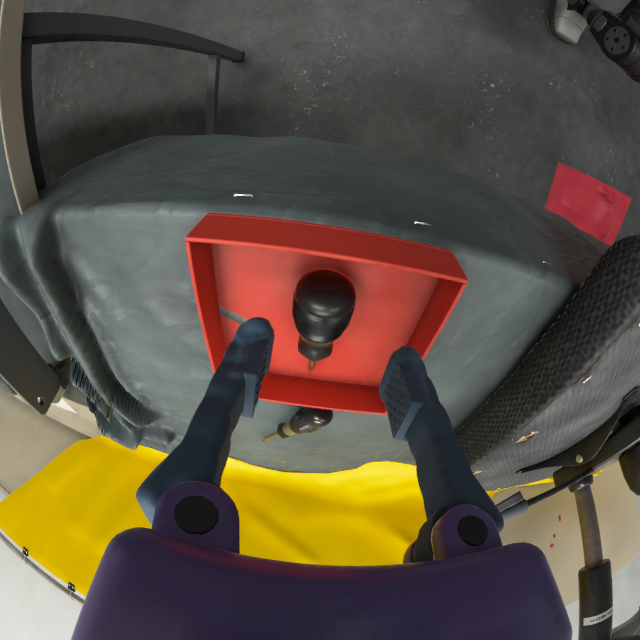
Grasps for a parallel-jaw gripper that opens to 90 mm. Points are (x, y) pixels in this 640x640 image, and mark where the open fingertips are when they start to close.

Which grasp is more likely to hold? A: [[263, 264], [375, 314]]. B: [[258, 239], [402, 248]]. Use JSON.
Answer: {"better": "A", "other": "misses"}

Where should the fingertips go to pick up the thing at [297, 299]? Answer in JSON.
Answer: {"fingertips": [[278, 286], [369, 299]]}

